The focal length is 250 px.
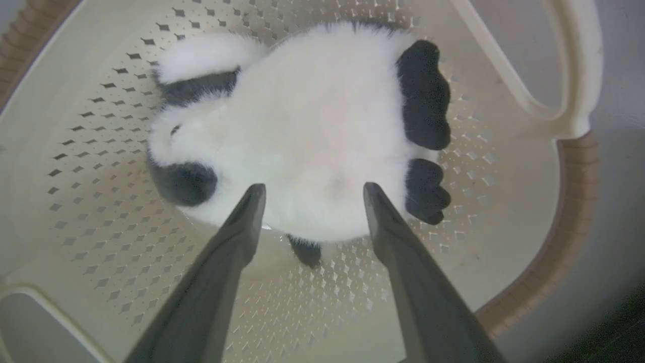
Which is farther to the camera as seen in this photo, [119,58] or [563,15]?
[119,58]

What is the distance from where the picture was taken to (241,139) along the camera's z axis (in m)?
0.149

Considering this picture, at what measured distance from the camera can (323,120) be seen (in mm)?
133

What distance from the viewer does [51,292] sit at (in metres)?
0.155

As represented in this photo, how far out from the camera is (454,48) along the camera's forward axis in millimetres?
113

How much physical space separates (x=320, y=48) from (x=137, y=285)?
0.768 ft

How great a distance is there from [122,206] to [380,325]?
239mm

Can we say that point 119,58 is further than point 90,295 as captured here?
No

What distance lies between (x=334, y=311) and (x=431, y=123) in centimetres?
15.0

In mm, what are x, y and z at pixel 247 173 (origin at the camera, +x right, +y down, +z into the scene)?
(-45, -1, 153)

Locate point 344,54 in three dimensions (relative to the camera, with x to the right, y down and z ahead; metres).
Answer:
(0.014, -0.063, 0.127)

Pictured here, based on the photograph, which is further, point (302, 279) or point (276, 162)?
point (302, 279)

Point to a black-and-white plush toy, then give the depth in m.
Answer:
(312, 136), 0.136 m

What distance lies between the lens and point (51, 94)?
133mm

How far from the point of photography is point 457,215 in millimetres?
153

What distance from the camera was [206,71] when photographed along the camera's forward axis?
16.4 cm

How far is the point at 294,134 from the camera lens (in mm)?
139

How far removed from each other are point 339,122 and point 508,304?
117 mm
